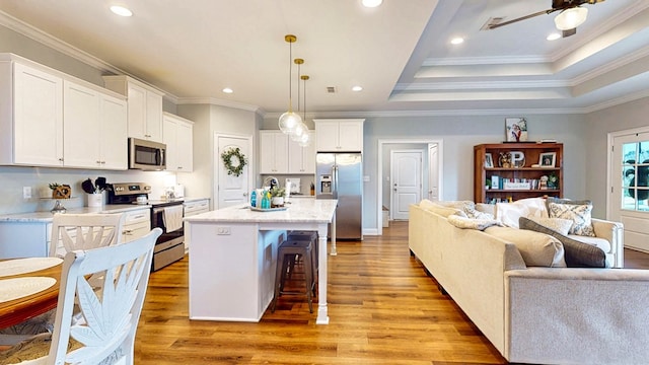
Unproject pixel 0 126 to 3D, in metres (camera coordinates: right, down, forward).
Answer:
(-2.66, -0.46, 2.35)

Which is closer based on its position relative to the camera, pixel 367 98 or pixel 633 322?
pixel 633 322

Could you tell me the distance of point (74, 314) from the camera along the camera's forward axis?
1486mm

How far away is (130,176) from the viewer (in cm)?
404

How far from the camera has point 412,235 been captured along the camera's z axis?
409 cm

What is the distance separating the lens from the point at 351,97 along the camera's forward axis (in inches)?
192

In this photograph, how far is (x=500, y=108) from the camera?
5441mm

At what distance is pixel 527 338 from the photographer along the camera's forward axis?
66.6 inches

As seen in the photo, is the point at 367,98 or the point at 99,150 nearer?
the point at 99,150

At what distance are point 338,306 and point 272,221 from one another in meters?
1.05

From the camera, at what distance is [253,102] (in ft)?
17.3

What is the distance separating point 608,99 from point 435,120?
107 inches

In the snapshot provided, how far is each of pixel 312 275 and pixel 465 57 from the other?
385 cm

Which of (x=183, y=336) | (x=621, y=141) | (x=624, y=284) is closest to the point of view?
(x=624, y=284)

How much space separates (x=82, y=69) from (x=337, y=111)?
397 centimetres

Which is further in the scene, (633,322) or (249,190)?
(249,190)

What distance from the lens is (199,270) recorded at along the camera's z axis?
2396mm

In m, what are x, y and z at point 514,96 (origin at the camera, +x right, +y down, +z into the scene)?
(3.18, -1.43, 4.80)

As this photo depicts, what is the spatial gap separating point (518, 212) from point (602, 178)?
2912 mm

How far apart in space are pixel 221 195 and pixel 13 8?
339 centimetres

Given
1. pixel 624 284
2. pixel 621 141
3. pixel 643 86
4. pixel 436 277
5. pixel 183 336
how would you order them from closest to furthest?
1. pixel 624 284
2. pixel 183 336
3. pixel 436 277
4. pixel 643 86
5. pixel 621 141

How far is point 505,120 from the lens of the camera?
5.54m

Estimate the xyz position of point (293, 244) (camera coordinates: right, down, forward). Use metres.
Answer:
(-0.29, 0.57, 2.64)
